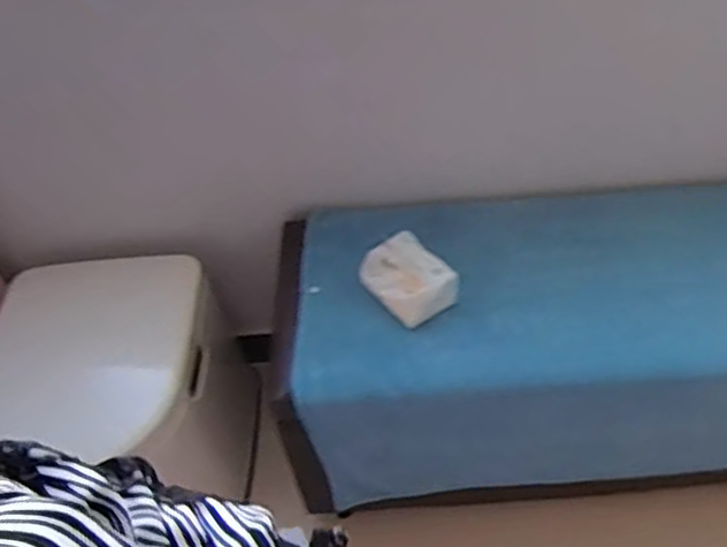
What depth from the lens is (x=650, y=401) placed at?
46.14 inches

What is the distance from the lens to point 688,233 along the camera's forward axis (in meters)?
1.267

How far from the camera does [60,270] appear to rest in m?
1.498

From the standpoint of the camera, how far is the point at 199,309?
1.563 metres

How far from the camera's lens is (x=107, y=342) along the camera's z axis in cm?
158.8

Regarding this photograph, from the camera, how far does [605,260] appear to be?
125.8cm

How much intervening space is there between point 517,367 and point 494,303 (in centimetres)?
11.4

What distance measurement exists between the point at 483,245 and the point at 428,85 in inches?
11.43

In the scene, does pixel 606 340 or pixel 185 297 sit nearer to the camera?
pixel 606 340

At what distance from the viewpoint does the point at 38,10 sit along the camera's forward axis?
1.127 m

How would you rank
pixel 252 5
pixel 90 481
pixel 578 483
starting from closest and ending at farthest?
1. pixel 90 481
2. pixel 252 5
3. pixel 578 483

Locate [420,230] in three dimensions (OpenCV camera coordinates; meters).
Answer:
(0.101, -0.075, 1.309)

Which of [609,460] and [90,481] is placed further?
[609,460]

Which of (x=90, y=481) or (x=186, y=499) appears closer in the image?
(x=90, y=481)

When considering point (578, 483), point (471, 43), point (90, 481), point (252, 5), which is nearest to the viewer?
point (90, 481)

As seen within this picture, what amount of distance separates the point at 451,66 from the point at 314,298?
17.83 inches

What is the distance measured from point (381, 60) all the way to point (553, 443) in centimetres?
70.7

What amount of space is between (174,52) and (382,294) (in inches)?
19.54

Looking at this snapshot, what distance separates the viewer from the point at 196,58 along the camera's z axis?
1.182 metres

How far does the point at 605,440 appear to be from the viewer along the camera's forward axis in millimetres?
1252

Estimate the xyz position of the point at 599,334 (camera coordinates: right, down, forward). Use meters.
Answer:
(0.381, 0.098, 1.181)

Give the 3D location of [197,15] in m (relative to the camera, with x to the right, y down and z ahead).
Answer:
(-0.240, -0.373, 1.098)

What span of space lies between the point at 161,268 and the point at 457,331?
2.149 ft
